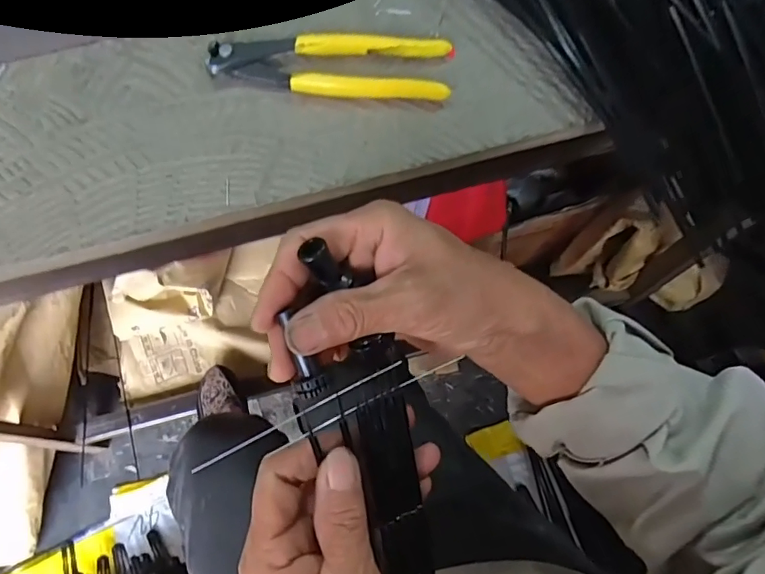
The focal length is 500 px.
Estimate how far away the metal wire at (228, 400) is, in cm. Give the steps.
Opposite edges: (197, 410), (402, 363)
Actual size across the view ≈ 8.4 cm
Size in pixels = √((402 - 197)² + (410 - 363)²) = 210 px
Distance from the camera = focal length · actual size / size in pixels = 500 · 8.4 / 210 = 20.0 cm
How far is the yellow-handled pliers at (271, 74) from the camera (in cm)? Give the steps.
Opposite edges: (209, 44), (454, 54)
Actual size across the view ≈ 16.9 cm
Size in pixels = √((454 - 209)² + (54 - 44)²) = 245 px
Distance from the camera = focal length · actual size / size in pixels = 500 · 16.9 / 245 = 34.5 cm
